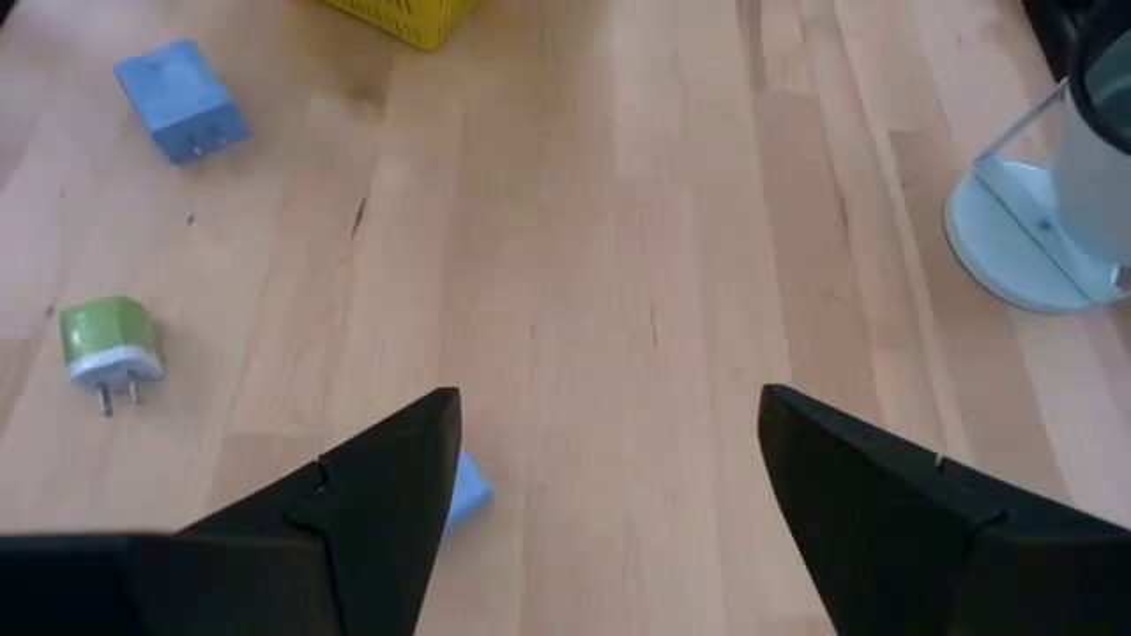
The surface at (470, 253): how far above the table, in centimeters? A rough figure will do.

Around 0cm

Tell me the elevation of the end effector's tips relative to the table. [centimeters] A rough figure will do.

Around 17cm

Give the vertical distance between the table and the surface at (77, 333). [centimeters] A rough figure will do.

Around 3cm

